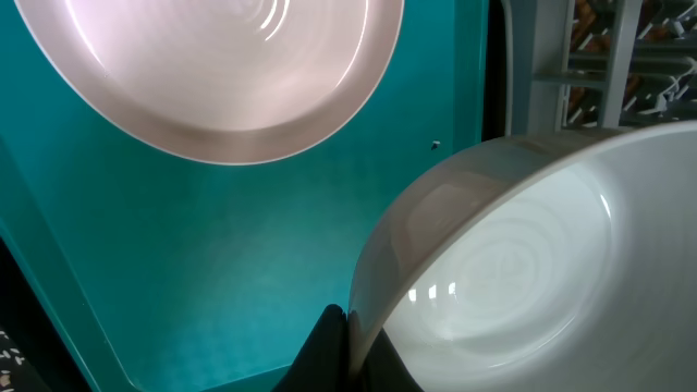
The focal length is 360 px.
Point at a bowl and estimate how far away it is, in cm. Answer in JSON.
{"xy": [231, 80], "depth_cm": 20.5}
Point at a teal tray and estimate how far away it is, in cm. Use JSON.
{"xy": [187, 265], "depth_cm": 24.6}
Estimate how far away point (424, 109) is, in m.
0.250
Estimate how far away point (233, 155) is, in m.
0.210
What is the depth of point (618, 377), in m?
0.114
